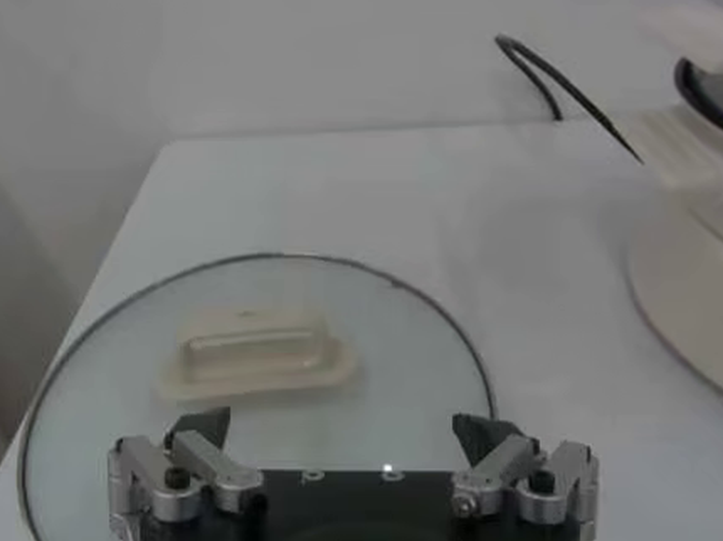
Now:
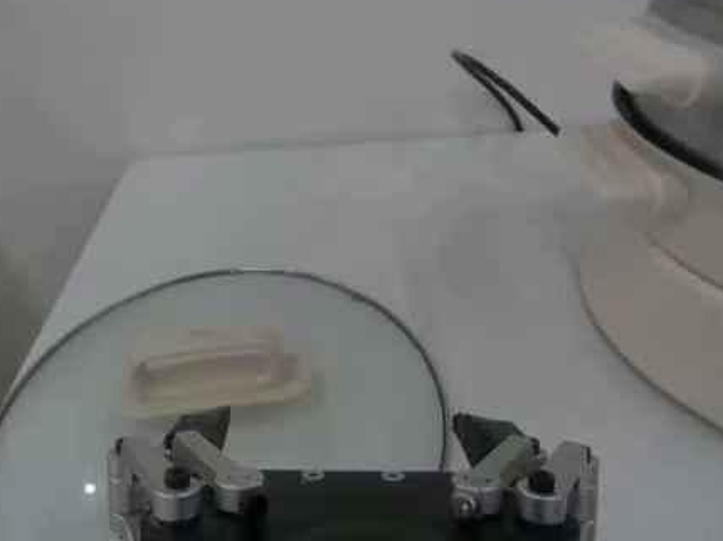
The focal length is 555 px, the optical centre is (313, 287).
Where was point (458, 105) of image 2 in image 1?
[498, 91]
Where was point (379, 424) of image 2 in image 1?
[423, 411]
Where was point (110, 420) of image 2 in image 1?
[153, 401]
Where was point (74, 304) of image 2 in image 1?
[113, 285]
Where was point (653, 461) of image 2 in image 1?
[707, 457]
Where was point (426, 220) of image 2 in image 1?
[466, 208]
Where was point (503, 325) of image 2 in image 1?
[548, 315]
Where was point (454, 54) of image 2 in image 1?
[497, 39]
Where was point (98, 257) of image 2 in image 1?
[135, 239]
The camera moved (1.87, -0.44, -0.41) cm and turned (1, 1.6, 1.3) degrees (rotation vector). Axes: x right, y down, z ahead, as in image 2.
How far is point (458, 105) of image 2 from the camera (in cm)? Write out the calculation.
Same point in image 1: (498, 91)
Lens distortion: small
Without the rotation = (498, 91) rotated by (-1, -1.6, -1.3) degrees = (476, 100)
Shift in x = 476 - 458 = 18 px
Pixels from centre = 476 - 313 = 163 px
Depth = (focal length * move right - pixels from centre * move ahead) / shift = (555 * 1.87 - 163 * (-0.41)) / 18 = (1037.85 - (-66.83)) / 18 = 1104.68 / 18 = 61.4 cm
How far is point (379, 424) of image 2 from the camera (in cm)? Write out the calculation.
Same point in image 1: (423, 411)
Lens distortion: small
Without the rotation = (423, 411) rotated by (-1, -1.6, -1.3) degrees = (410, 418)
Shift in x = 410 - 379 = 31 px
Pixels from centre = 410 - 313 = 97 px
Depth = (focal length * move right - pixels from centre * move ahead) / shift = (555 * 1.87 - 97 * (-0.41)) / 31 = (1037.85 - (-39.77)) / 31 = 1077.62 / 31 = 34.8 cm
